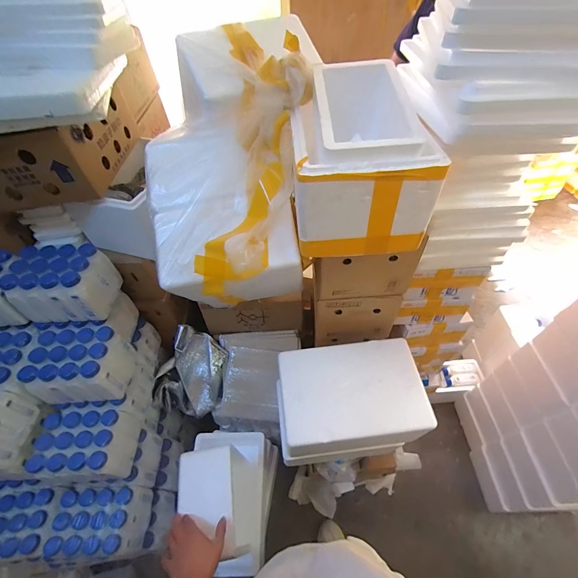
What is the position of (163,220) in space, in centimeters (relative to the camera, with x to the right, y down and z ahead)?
(-25.3, -13.8, 60.9)

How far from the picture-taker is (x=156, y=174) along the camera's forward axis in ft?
1.990

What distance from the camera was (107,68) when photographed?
2.173ft

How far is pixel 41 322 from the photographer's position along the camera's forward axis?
800 mm

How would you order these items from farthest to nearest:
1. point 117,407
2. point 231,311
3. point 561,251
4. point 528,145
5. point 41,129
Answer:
point 561,251, point 231,311, point 117,407, point 41,129, point 528,145

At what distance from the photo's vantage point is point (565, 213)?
2.092 meters

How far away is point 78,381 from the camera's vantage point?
72.2cm

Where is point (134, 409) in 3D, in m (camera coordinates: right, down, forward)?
(-0.432, 0.337, 0.845)

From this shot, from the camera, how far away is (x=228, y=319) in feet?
3.446

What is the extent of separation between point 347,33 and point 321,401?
1766 mm

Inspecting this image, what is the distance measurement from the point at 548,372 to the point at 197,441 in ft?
3.689

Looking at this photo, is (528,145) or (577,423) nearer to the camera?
(528,145)

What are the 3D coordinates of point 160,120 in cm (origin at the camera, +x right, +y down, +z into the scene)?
(-48.2, -63.2, 113.1)

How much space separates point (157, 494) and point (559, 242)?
8.690ft

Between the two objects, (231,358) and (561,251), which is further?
(561,251)

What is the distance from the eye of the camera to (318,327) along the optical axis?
856mm

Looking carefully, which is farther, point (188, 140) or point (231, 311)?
point (231, 311)

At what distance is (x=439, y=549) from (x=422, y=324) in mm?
964

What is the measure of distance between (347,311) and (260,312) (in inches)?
13.98

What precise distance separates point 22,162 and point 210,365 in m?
0.729

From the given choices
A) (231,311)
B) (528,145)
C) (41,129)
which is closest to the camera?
(528,145)

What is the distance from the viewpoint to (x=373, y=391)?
0.717 m

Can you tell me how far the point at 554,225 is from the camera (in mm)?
2118
